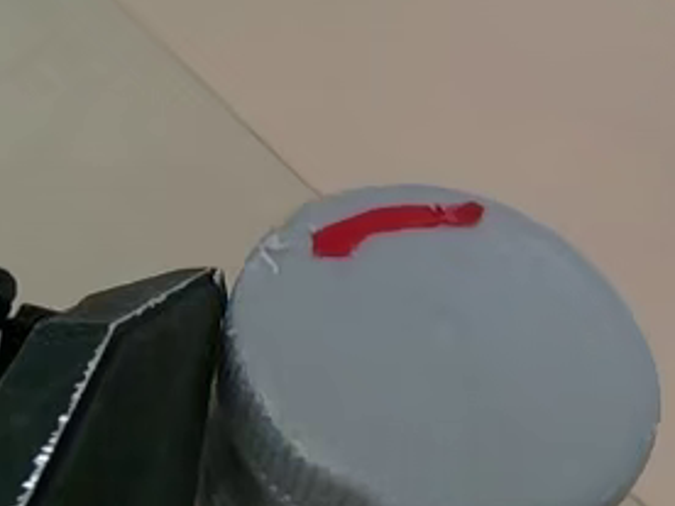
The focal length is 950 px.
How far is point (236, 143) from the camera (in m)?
0.42
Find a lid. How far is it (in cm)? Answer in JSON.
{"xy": [446, 389], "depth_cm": 8.4}
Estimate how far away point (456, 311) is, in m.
0.09
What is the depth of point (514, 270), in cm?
9.8
